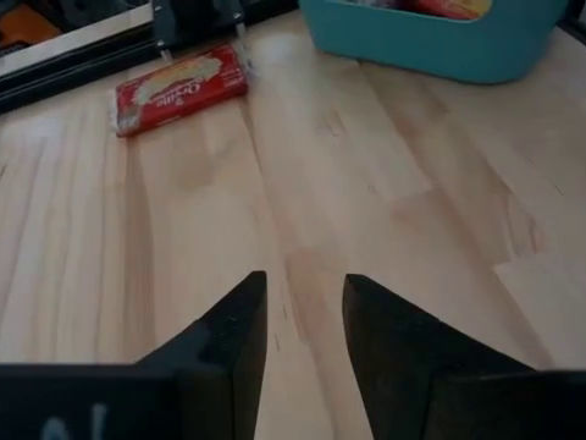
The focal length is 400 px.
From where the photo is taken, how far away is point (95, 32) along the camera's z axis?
1.979ft

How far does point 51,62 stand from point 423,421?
671mm

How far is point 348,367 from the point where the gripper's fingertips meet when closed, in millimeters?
165

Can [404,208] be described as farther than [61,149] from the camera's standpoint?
No

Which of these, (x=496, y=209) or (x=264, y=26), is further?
(x=264, y=26)

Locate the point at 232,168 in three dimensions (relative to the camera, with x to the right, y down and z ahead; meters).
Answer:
(-0.059, -0.050, 0.381)

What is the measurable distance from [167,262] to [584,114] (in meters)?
0.371

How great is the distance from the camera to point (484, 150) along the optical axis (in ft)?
1.107

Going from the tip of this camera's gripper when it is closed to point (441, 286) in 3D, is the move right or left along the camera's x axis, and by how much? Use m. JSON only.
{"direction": "right", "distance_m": 0.097}

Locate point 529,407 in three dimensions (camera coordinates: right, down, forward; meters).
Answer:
(0.024, 0.019, 0.041)

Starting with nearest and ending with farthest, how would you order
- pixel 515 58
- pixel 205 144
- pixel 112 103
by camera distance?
pixel 515 58
pixel 205 144
pixel 112 103

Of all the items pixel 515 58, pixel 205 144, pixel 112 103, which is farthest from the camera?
pixel 112 103

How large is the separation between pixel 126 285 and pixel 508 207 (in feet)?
1.012

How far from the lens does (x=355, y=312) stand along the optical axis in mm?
90

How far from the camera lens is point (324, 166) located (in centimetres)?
36.0

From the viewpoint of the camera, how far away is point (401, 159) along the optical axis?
349 millimetres

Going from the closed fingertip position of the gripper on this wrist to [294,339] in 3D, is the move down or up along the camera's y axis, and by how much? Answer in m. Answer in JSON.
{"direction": "down", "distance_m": 0.062}

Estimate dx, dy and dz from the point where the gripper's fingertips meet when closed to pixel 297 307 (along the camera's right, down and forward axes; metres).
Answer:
(-0.002, 0.043, 0.175)

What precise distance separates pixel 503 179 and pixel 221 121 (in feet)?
0.909

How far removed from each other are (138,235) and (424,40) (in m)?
0.316

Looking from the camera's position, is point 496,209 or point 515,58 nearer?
point 496,209

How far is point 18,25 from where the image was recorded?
82.53 inches

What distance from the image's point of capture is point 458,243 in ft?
0.958

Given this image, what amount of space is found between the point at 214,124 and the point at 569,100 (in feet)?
1.096

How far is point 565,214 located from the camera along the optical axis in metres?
0.291

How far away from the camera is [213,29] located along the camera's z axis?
515mm

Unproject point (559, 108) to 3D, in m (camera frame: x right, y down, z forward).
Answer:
(0.229, -0.096, 0.349)
